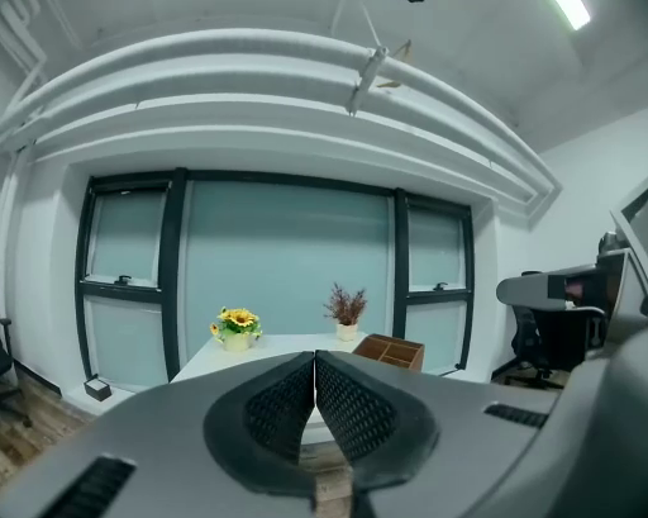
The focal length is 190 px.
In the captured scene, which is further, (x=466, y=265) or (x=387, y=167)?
(x=466, y=265)

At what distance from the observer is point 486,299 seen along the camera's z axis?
153.4 cm

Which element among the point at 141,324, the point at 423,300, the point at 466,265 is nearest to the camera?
the point at 141,324

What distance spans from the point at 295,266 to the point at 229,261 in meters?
0.456

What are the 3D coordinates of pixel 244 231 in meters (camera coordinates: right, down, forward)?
(-0.546, -0.193, 1.253)

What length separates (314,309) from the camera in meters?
1.348

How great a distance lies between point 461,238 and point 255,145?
2049 millimetres

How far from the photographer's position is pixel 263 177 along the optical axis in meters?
1.259

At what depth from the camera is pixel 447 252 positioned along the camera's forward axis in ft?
5.624

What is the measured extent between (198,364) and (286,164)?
3.865 feet

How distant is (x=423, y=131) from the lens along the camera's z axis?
112.9cm

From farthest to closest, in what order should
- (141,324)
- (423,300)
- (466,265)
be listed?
(466,265) > (423,300) > (141,324)

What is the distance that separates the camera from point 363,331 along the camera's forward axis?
143.9 cm

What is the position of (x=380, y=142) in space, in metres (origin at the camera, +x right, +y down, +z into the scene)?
(0.399, -0.810, 1.192)

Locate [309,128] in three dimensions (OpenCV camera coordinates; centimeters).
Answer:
(-8.5, -82.3, 106.5)

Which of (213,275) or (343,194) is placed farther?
(343,194)

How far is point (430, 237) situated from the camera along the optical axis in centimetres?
166.2

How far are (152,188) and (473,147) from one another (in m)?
2.375

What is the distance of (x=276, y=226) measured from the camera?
131.1cm

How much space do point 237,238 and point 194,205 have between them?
1.333 feet

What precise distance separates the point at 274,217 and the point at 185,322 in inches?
38.32

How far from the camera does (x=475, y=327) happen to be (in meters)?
1.608

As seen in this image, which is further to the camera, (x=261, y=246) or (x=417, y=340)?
(x=417, y=340)
